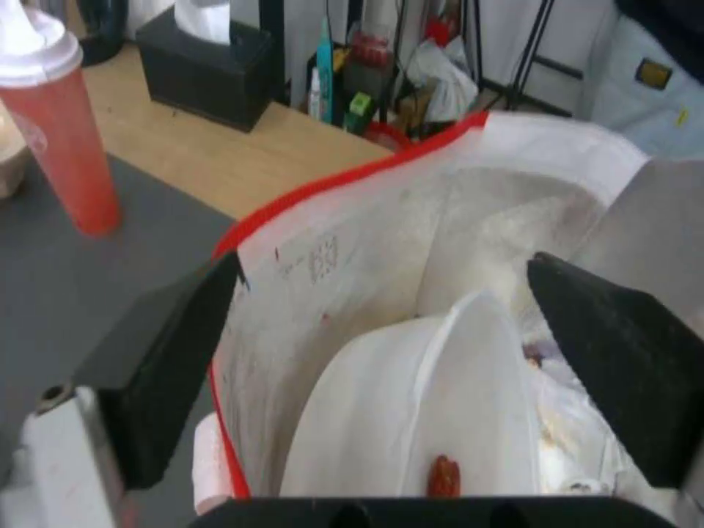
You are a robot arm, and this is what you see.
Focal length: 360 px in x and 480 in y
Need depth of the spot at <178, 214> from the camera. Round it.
53 cm or so.

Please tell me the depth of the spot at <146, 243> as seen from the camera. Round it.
About 49 cm from the camera.

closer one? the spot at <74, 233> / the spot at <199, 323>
The spot at <199, 323>, I think.

